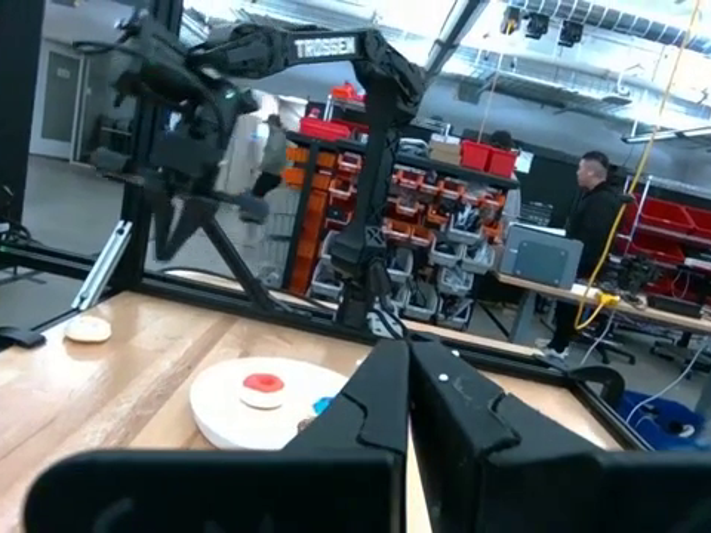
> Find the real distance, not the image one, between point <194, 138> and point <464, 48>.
Close to 15.4 feet.
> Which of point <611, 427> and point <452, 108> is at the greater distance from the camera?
Point <452, 108> sits farther back.
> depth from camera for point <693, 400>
I'd estimate 9.8 feet.
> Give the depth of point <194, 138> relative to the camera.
1.6 feet.
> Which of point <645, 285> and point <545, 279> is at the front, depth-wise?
Pretty sure it's point <545, 279>.
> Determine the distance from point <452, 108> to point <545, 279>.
They're about 10.2 feet apart.
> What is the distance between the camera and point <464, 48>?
14.9 feet, roughly.
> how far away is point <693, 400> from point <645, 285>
Roughly 3.1 feet.
